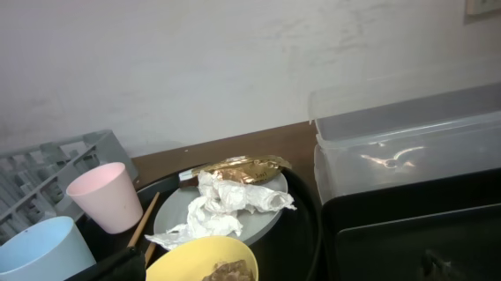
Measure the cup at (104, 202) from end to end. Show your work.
Physical size ≈ 10.1 cm
Endpoints: (92, 170), (117, 233)
Apparent size = √((117 - 92)² + (233 - 170)²) = 68 px
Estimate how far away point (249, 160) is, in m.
0.414
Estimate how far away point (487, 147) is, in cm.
29.4
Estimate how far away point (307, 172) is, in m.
0.450
